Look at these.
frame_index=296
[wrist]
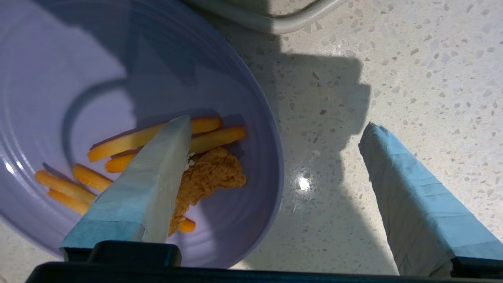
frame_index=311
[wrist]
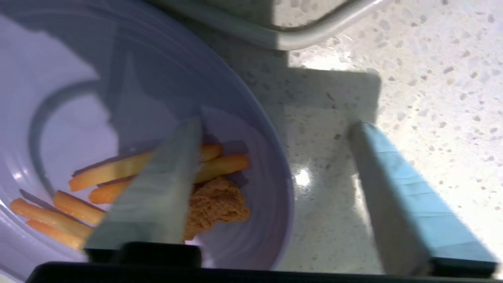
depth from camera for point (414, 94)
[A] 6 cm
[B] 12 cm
B
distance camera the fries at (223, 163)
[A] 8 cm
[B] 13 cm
B
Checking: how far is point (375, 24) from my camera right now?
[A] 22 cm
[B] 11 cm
B
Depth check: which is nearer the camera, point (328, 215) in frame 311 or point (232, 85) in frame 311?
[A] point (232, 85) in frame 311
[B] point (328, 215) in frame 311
A
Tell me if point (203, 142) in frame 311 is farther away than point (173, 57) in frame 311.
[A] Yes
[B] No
A
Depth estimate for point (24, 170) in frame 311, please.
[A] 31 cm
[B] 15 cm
B
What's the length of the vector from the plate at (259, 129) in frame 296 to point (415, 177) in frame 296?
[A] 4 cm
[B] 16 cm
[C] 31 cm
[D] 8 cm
D
